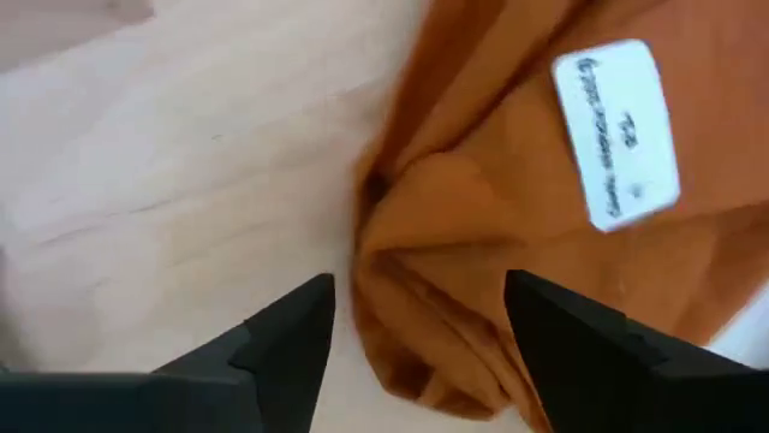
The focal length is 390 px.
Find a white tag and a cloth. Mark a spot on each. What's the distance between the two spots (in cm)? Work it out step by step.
White tag: pixel (607, 76), depth ≈ 11.1 cm
Cloth: pixel (471, 209), depth ≈ 11.5 cm
Offset across the image ≈ 5.4 cm
Depth offset = 11.5 − 11.1 = 0.4 cm
Total distance = √(offset across the image² + depth offset²) = √(5.4² + 0.4²) = 5.4 cm
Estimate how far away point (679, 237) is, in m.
0.14
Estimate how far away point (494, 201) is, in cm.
11.4
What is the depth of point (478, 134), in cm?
11.6
